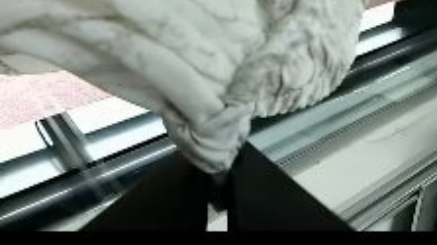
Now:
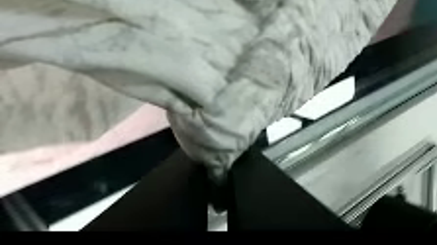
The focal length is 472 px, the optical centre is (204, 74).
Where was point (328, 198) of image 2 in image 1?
[398, 163]
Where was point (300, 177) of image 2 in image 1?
[374, 140]
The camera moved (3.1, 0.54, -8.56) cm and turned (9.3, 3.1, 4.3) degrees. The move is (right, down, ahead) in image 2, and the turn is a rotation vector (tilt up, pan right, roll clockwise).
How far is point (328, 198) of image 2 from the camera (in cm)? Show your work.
In image 1: (398, 163)
Lens distortion: small
With the camera's turn undone = (398, 163) rotated by (-9.3, -3.1, -4.3) degrees = (385, 228)
Shift in x = 385 - 328 = 57 px
Pixels from centre = 385 - 204 = 181 px
Depth = (focal length * move right - pixels from centre * move ahead) / shift = (472 * 3.1 - 181 * (-8.56)) / 57 = (1463.2 - (-1549.36)) / 57 = 3012.56 / 57 = 52.9 cm
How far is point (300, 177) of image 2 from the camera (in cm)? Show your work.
In image 1: (374, 140)
Lens distortion: small
With the camera's turn undone = (374, 140) rotated by (-9.3, -3.1, -4.3) degrees = (358, 206)
Shift in x = 358 - 300 = 58 px
Pixels from centre = 358 - 204 = 154 px
Depth = (focal length * move right - pixels from centre * move ahead) / shift = (472 * 3.1 - 154 * (-8.56)) / 58 = (1463.2 - (-1318.24)) / 58 = 2781.44 / 58 = 48.0 cm
